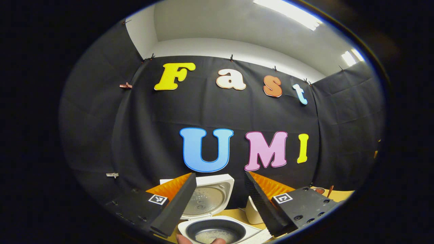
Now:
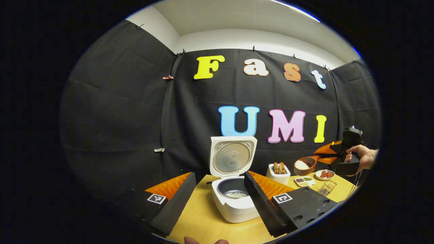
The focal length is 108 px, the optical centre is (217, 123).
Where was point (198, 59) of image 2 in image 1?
[164, 65]
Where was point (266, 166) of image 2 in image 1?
[244, 197]
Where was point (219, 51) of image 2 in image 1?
[191, 58]
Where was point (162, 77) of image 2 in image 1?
[119, 84]
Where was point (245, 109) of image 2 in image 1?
[215, 132]
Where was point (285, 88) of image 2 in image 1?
[264, 105]
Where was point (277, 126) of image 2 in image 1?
[255, 152]
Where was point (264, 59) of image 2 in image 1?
[242, 70]
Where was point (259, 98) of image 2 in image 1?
[233, 117]
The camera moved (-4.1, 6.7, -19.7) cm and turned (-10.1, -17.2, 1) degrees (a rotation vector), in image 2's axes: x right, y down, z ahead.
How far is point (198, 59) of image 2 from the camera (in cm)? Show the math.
Match in image 1: (164, 65)
Lens distortion: too large to triangulate
Depth by eye ≈ 93.3 cm
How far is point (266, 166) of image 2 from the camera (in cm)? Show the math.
Match in image 1: (244, 197)
Lens distortion: too large to triangulate
Depth by eye ≈ 76.9 cm
